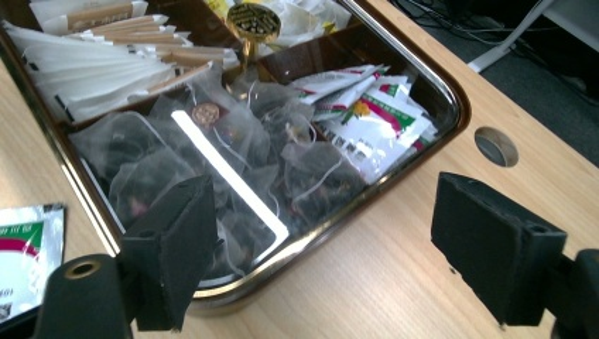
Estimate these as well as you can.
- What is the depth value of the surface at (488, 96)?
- 34.7 cm from the camera.
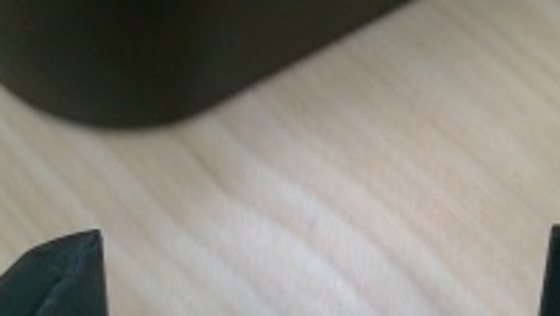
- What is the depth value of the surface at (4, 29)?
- 14.0 cm from the camera.
